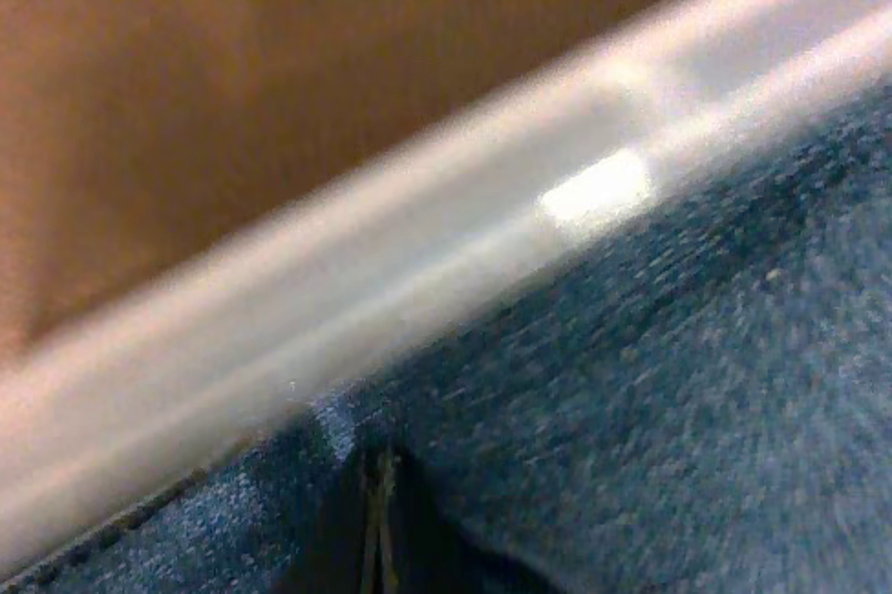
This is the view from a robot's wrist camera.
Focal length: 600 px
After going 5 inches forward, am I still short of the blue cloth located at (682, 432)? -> no
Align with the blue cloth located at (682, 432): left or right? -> right
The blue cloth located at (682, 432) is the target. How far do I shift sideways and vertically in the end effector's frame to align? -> 3.6 inches right, then 2.0 inches down
